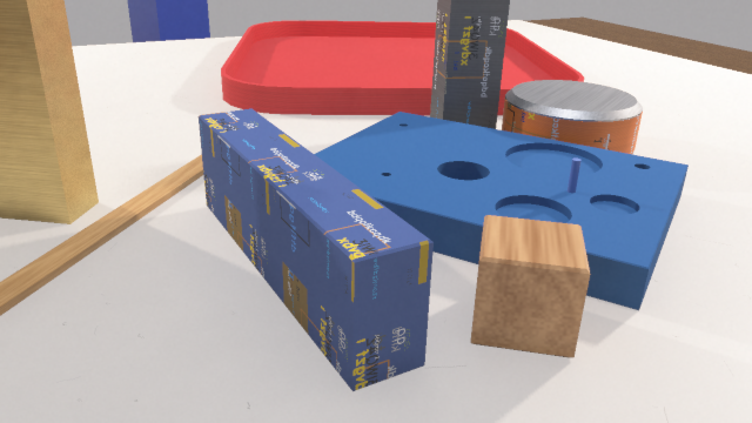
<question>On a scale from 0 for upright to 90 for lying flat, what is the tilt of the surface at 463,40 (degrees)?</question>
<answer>~0 deg</answer>
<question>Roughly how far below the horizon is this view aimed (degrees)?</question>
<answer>~25 deg</answer>
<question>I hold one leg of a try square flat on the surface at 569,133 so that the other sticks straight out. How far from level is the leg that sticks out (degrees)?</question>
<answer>~0 deg</answer>
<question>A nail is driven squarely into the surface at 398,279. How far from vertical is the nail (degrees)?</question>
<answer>~90 deg</answer>
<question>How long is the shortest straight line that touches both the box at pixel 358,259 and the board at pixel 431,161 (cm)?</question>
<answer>~0.4 centimeters</answer>
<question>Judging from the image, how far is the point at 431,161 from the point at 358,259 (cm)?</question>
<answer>~16.4 centimeters</answer>
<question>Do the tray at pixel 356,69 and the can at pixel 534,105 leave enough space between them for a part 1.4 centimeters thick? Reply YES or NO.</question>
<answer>YES</answer>
